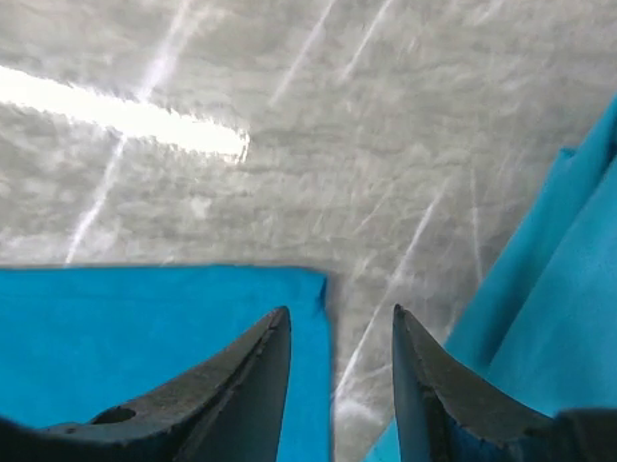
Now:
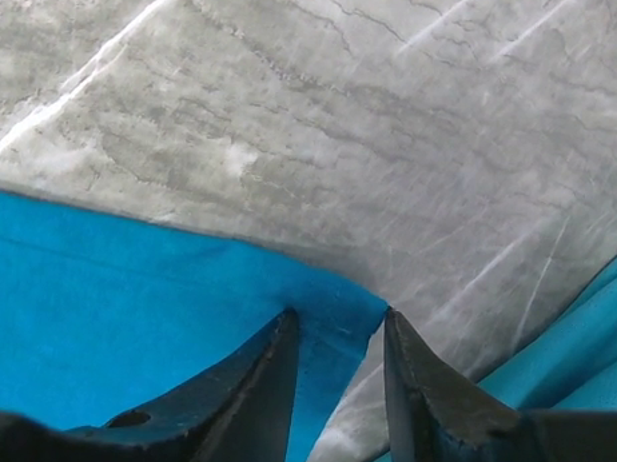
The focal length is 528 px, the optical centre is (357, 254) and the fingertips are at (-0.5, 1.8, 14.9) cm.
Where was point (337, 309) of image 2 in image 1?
[304, 293]
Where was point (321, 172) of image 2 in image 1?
[254, 199]
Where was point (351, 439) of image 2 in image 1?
[368, 408]
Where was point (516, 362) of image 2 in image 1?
[476, 304]
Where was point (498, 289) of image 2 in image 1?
[438, 246]
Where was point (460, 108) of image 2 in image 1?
[333, 121]
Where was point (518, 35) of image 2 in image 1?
[352, 56]
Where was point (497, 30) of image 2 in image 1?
[335, 60]
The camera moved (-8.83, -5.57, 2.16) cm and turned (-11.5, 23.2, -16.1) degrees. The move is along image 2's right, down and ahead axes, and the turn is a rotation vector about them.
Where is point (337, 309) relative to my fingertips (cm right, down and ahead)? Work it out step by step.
Match in image 1: (304, 293)
Lens distortion: small
With the camera's turn undone = (304, 293) rotated by (11.5, -23.2, 16.1) degrees = (72, 132)
Parallax in x = 72 - 337 = -265 px
Pixels from centre = 72 - 357 = -285 px
Depth = (focal length * move right - pixels from centre * move ahead) / parallax = (528 * (-8.83) - (-285) * 2.16) / (-265) = (-4662.24 - (-615.6)) / (-265) = -4046.64 / (-265) = 15.3 cm
Right of the camera = (x - centre x) * depth / focal length = (337 - 357) * 15.3 / 528 = -0.6 cm
Down from the camera = (y - centre y) * depth / focal length = (309 - 254) * 15.3 / 528 = 1.6 cm
From the fingertips = (right, down, depth) - fingertips = (-0.6, 1.6, 15.3) - (-0.5, 1.8, 14.9) = (-0.1, -0.2, 0.4) cm
Is that point where the fingertips would close? yes
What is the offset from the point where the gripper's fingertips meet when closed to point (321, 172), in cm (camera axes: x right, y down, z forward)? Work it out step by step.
Match in image 1: (254, 199)
Lens distortion: small
With the camera's turn undone = (254, 199) rotated by (11.5, -23.2, 16.1) degrees = (30, -1)
Parallax in x = 30 - 321 = -291 px
Pixels from centre = 30 - 357 = -327 px
Depth = (focal length * move right - pixels from centre * move ahead) / parallax = (528 * (-8.83) - (-327) * 2.16) / (-291) = (-4662.24 - (-706.32)) / (-291) = -3955.92 / (-291) = 13.6 cm
Right of the camera = (x - centre x) * depth / focal length = (321 - 357) * 13.6 / 528 = -0.9 cm
Down from the camera = (y - centre y) * depth / focal length = (172 - 254) * 13.6 / 528 = -2.1 cm
From the fingertips = (right, down, depth) - fingertips = (-0.9, -2.1, 13.6) - (-0.5, 1.8, 14.9) = (-0.4, -3.9, -1.3) cm
Is that point where the fingertips would close? no
